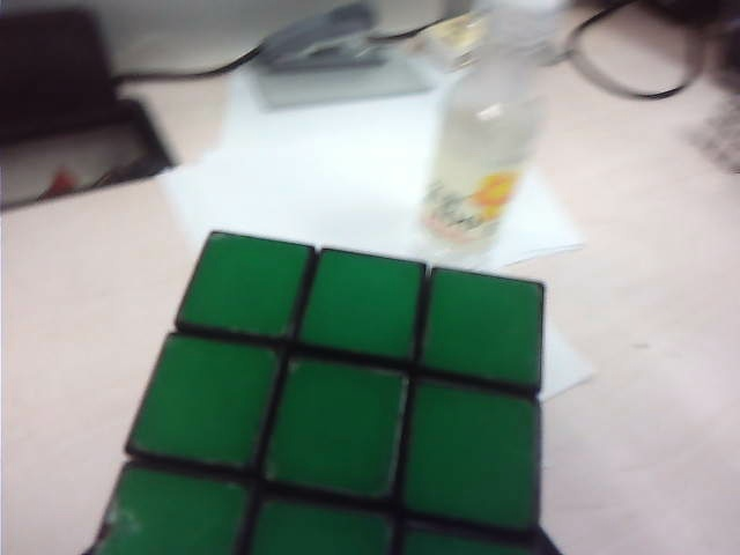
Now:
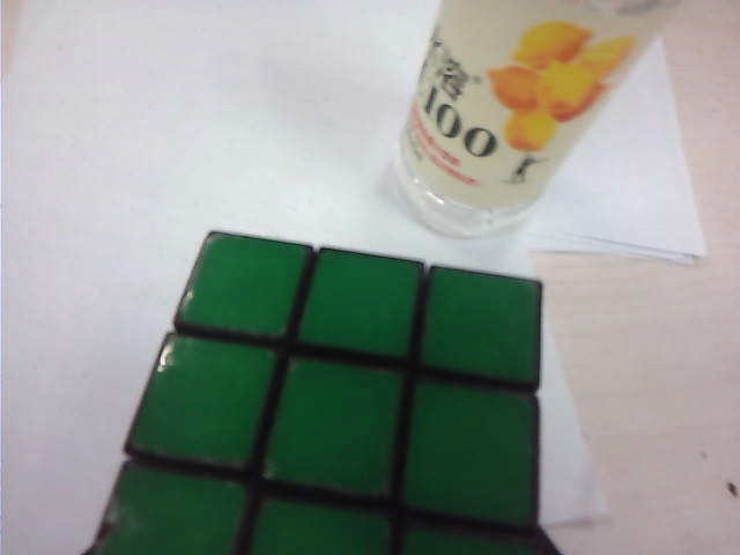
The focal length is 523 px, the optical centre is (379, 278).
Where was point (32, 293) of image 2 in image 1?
hidden
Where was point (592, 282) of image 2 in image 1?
[539, 272]
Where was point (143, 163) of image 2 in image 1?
hidden
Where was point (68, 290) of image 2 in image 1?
hidden
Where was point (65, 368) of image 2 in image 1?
hidden
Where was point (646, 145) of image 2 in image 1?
[536, 195]
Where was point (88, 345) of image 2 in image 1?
hidden
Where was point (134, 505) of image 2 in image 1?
on the gripper
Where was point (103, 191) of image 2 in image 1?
hidden
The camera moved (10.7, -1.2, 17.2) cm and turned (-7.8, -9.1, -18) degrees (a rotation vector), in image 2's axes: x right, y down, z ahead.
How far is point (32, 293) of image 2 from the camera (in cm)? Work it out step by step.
Match in image 1: hidden, so can't triangulate
Depth ≈ 18.3 cm
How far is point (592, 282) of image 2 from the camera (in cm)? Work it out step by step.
Match in image 1: (539, 272)
Lens distortion: small
Corrected for the turn = (539, 272) rotated by (7.8, 9.1, 18) degrees = (640, 266)
Shift in x = 640 − 592 = 48 px
Pixels from centre = 640 − 379 = 261 px
Depth = (focal length × move right − pixels from centre × move ahead) ÷ shift = (523 × 10.7 − 261 × 17.2) ÷ 48 = (5596.1 − 4489.2) ÷ 48 = 1106.9 ÷ 48 = 23.1 cm
